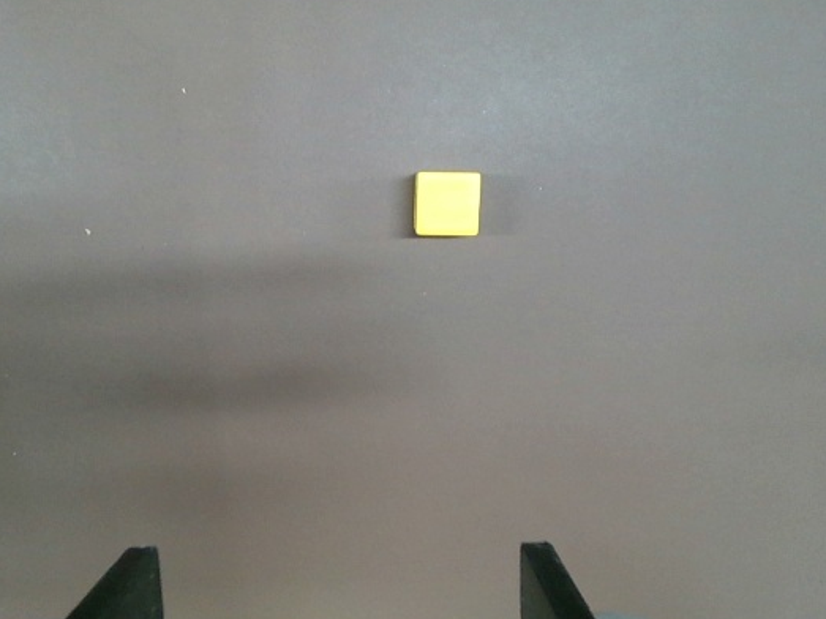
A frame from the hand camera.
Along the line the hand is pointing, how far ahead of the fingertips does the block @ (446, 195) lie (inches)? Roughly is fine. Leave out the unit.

14

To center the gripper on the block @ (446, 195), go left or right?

right

